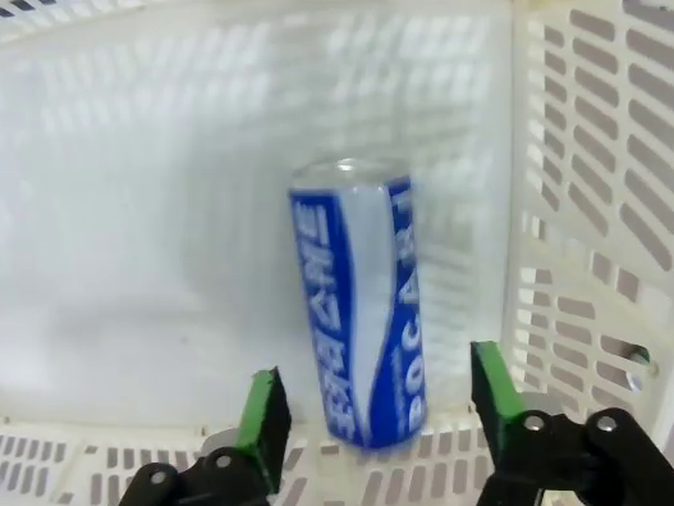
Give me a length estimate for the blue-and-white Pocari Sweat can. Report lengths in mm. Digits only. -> 141
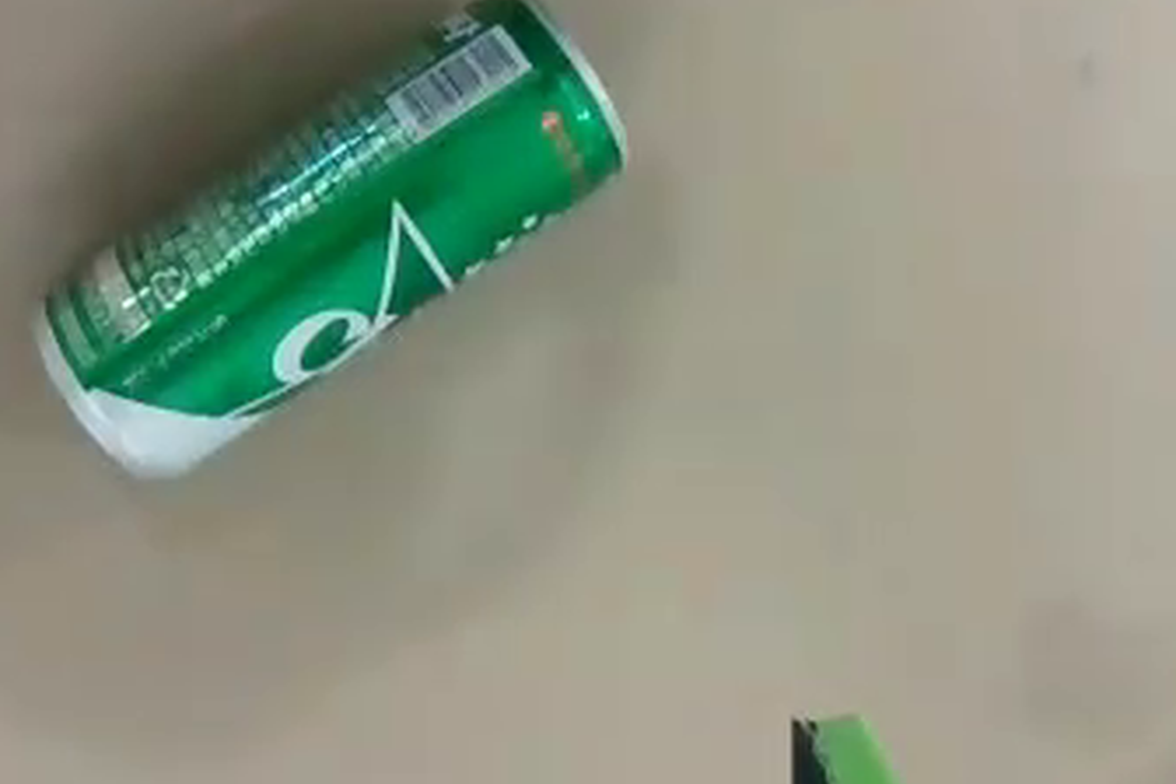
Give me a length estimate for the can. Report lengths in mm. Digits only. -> 131
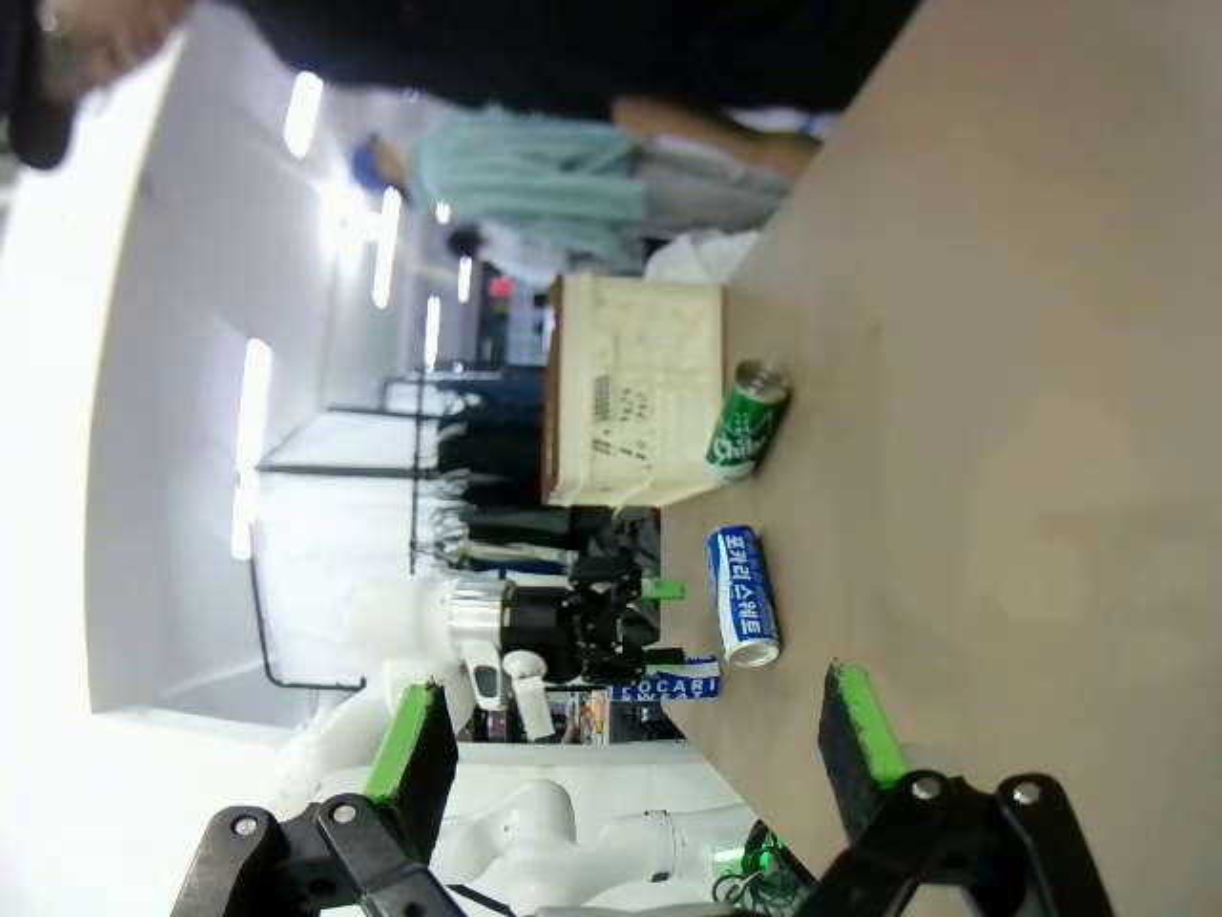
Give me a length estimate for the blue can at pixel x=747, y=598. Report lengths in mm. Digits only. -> 134
